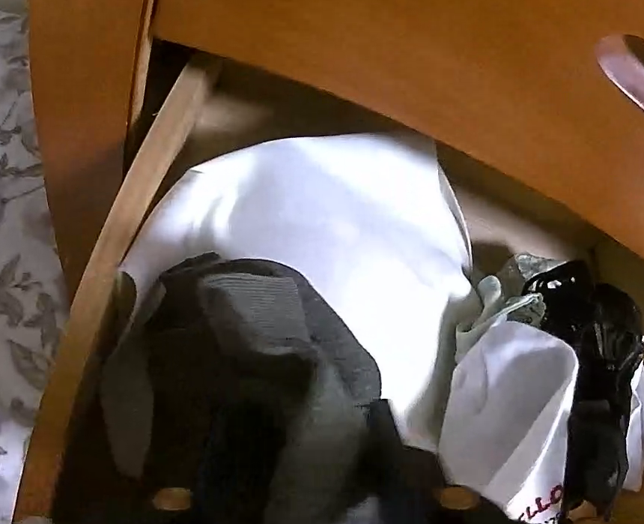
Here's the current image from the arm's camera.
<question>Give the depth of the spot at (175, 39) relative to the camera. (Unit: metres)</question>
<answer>About 0.144 metres from the camera.</answer>
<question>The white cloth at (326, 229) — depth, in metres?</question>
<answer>I'd say 0.185 metres.</answer>
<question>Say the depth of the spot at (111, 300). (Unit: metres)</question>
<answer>Maybe 0.132 metres.</answer>
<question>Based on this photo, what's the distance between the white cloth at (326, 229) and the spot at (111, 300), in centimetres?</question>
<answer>Straight line: 8.9 centimetres.</answer>
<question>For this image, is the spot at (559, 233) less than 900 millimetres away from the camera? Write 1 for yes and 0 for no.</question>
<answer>1</answer>
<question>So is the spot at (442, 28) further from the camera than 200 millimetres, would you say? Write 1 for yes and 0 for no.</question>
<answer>0</answer>
